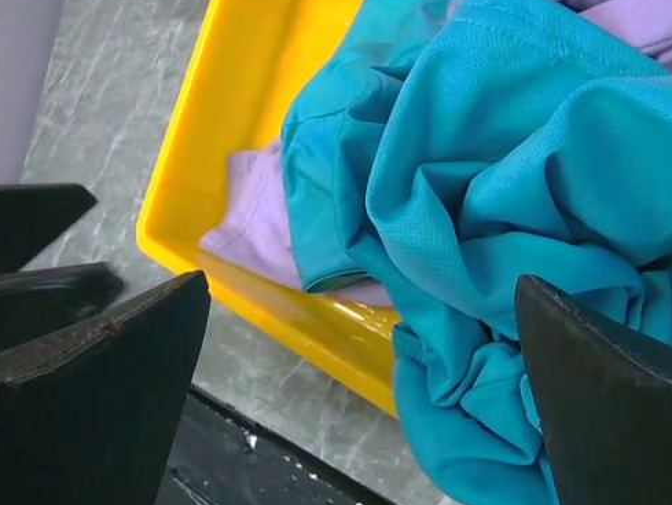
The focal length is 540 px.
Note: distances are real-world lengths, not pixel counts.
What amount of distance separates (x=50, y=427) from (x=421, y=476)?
0.270 metres

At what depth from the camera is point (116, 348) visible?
0.343ft

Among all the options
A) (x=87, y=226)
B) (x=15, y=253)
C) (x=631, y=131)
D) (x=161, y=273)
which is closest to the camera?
(x=631, y=131)

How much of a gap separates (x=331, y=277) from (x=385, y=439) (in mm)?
105

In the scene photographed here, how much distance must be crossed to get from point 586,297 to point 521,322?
0.217 feet

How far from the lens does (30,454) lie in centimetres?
8.2

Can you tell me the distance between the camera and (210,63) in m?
0.384

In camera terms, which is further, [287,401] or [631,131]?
[287,401]

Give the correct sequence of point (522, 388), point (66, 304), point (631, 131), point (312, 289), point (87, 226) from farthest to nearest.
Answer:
point (87, 226) → point (312, 289) → point (522, 388) → point (66, 304) → point (631, 131)

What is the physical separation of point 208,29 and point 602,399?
1.192 feet

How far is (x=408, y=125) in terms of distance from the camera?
196 millimetres

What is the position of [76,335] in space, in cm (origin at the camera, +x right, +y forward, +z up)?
(-4.7, 10.3, -1.5)

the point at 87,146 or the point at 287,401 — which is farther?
the point at 87,146

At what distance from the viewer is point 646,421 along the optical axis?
7.5 centimetres

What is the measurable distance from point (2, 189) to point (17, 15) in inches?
21.61

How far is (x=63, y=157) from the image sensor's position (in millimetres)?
607

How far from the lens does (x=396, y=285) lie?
22.5 centimetres

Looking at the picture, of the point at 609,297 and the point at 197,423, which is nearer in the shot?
the point at 609,297

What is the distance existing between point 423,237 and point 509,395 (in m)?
0.078

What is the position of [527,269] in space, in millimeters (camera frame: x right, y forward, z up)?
(69, 189, -6)

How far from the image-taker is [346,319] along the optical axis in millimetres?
343

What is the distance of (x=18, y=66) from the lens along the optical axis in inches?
26.71

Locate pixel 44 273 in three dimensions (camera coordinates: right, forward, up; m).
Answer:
(-0.092, 0.178, -0.006)
